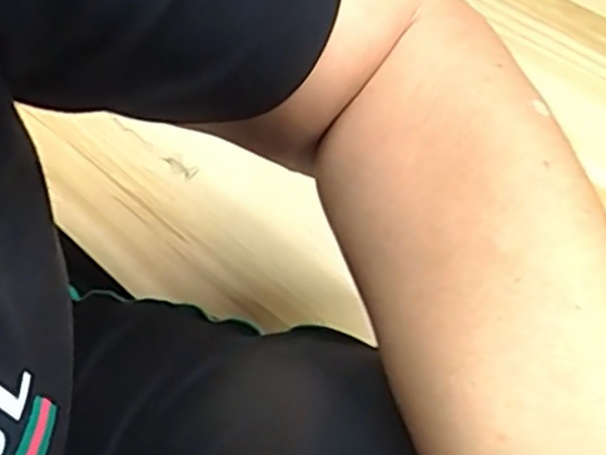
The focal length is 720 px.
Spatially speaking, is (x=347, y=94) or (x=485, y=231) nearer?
(x=485, y=231)

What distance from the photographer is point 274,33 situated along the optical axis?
0.19 metres

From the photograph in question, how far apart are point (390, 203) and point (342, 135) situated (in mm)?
30

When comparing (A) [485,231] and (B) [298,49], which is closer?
(A) [485,231]

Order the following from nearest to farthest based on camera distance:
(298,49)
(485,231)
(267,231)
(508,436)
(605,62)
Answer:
1. (508,436)
2. (485,231)
3. (298,49)
4. (267,231)
5. (605,62)

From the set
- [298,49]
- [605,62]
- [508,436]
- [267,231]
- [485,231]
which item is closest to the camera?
[508,436]

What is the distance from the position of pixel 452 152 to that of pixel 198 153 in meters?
0.25

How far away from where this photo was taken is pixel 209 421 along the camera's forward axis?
0.24 m

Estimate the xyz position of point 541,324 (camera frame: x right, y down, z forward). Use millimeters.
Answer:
(53, 21, 161)

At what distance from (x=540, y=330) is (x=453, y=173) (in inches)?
1.89

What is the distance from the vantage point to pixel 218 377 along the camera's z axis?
0.26 meters

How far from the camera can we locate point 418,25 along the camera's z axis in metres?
0.22

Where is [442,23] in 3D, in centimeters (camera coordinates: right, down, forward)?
(4.3, -6.2, 21.7)

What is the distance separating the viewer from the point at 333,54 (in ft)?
0.68

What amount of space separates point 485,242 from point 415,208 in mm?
23

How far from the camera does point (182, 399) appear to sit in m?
0.26

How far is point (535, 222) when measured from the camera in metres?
0.17

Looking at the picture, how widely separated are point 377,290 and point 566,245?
5.2 cm

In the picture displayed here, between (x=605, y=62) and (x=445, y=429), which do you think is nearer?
(x=445, y=429)

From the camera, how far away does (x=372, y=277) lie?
20.2 cm

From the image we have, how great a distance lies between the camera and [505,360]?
0.523 ft

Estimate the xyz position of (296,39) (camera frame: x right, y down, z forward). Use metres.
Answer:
(-0.002, -0.052, 0.197)

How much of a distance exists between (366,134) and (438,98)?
0.02m
